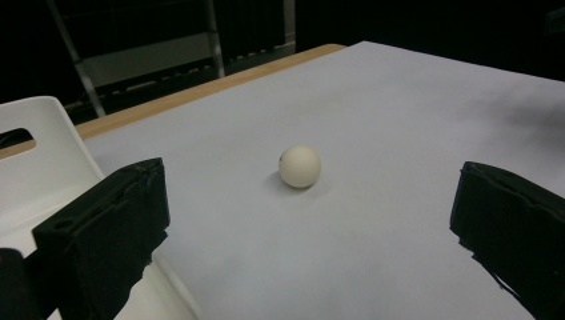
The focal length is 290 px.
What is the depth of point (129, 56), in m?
1.574
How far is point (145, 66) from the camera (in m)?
1.649
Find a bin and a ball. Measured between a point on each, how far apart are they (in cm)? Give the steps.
Bin: at (41, 166), depth ≈ 25.6 cm
Ball: at (300, 166), depth ≈ 25.8 cm
Gap across the image ≈ 23.1 cm
Depth gap = 25.8 - 25.6 = 0.2 cm
Total distance = √(gap across the image² + depth gap²) = √(23.1² + 0.2²) = 23.1 cm
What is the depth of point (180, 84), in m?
1.877
